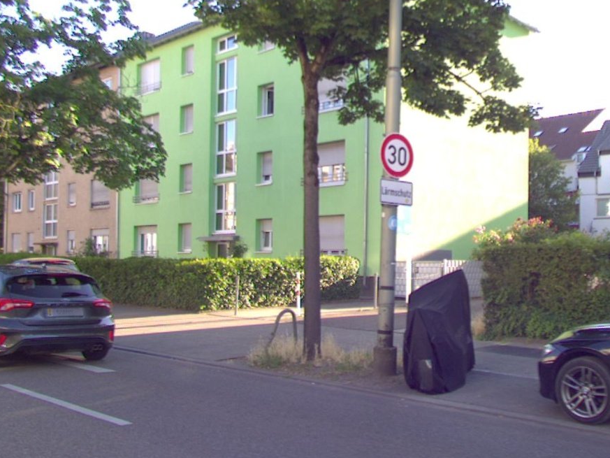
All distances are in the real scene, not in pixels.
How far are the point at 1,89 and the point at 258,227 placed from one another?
12.5m

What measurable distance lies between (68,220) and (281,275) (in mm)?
26176

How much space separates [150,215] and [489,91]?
2655 centimetres

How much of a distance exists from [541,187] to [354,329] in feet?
121

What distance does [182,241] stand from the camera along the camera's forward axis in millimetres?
34196

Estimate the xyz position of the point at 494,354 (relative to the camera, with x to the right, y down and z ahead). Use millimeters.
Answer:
(2882, 1854, 10297)

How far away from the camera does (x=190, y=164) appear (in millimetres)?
33924

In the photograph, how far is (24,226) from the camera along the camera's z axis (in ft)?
159

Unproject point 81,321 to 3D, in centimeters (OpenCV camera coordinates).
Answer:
(-295, 122, 977)

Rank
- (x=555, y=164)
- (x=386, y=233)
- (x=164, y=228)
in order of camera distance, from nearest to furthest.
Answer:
(x=386, y=233)
(x=164, y=228)
(x=555, y=164)

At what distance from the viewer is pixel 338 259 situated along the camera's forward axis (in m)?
22.9

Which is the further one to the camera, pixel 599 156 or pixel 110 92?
pixel 599 156

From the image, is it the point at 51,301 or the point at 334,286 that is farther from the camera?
the point at 334,286

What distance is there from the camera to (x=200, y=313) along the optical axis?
19178 mm

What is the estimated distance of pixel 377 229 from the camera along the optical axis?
24242 mm

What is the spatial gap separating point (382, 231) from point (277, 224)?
569 centimetres

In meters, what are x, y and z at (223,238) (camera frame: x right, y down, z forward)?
(-3.41, 0.41, 30.69)

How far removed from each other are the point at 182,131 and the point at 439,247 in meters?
14.6

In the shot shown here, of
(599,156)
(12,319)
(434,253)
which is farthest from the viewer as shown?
(599,156)

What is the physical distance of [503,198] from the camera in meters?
29.2

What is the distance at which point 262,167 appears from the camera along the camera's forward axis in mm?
29776

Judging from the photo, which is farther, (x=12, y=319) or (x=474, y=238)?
(x=474, y=238)

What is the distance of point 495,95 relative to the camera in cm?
1126
